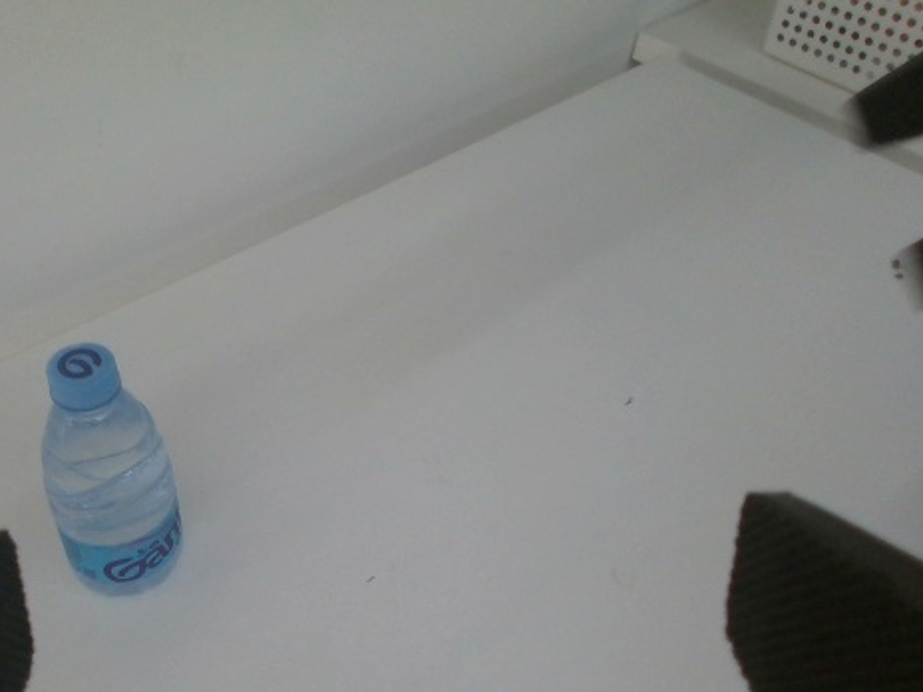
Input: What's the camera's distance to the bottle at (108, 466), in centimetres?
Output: 44.2 cm
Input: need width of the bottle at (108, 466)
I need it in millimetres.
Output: 61 mm
